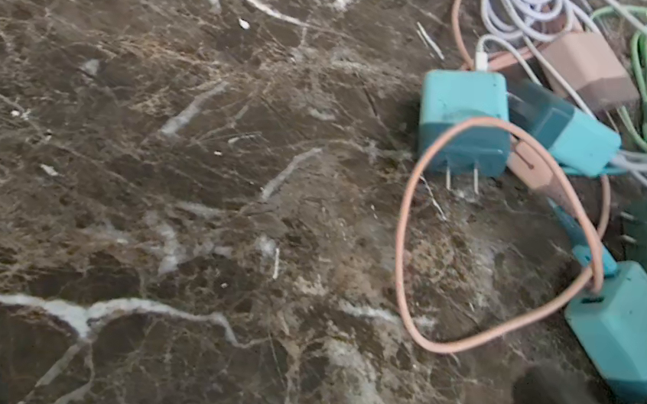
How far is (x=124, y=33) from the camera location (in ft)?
0.755

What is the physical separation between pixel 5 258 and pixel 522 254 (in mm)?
242

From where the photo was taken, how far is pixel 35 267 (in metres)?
0.189

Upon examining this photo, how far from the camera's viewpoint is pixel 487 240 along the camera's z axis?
0.923 feet

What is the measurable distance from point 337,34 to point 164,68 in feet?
0.338

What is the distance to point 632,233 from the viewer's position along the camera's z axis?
314mm

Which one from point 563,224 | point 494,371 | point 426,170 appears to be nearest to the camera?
point 494,371

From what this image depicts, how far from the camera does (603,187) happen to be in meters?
0.326

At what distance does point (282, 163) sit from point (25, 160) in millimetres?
113

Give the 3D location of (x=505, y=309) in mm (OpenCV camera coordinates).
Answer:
(85, 45, 273)

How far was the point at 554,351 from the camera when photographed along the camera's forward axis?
0.276 metres

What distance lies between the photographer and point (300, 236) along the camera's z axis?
0.239m

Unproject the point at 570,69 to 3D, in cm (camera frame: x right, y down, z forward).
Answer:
(14.6, -7.7, 32.1)

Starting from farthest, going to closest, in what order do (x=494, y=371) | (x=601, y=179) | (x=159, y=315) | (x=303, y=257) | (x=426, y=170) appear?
(x=601, y=179) > (x=426, y=170) > (x=494, y=371) > (x=303, y=257) > (x=159, y=315)

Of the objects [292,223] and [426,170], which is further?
[426,170]

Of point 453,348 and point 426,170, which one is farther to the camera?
point 426,170

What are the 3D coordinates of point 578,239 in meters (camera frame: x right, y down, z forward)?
(0.134, 0.015, 0.302)

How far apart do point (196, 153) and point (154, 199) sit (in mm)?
28

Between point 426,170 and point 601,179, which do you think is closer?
point 426,170

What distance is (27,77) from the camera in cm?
20.5

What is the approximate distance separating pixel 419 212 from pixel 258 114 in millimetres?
93

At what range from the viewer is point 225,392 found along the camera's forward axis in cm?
20.8
